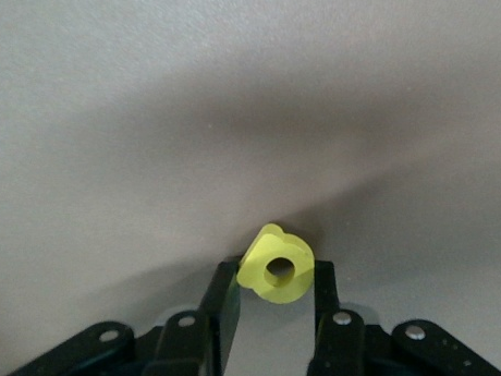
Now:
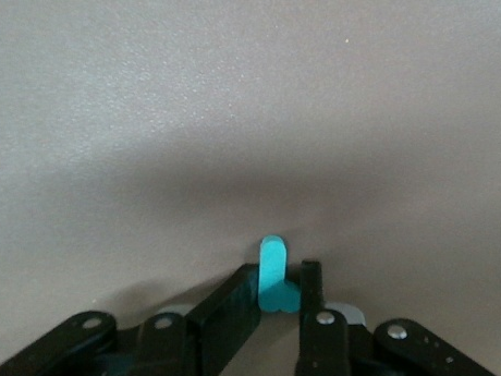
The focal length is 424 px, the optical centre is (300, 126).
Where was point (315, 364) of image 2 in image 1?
on the gripper
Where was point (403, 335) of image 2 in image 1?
on the gripper
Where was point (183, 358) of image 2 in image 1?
on the gripper
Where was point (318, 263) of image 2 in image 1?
on the gripper
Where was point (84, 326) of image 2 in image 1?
on the gripper
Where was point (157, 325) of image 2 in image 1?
on the gripper
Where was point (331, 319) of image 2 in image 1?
on the gripper
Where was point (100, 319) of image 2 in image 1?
on the gripper
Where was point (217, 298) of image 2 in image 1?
on the gripper
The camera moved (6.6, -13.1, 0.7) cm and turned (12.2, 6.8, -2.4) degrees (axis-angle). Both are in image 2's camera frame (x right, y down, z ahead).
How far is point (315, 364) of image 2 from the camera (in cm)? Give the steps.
Same point in image 1: it moves with the camera, so can't triangulate
Estimated depth: about 9.1 cm
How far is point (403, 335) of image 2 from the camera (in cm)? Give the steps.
Same point in image 1: it moves with the camera, so can't triangulate
Estimated depth: about 10.7 cm
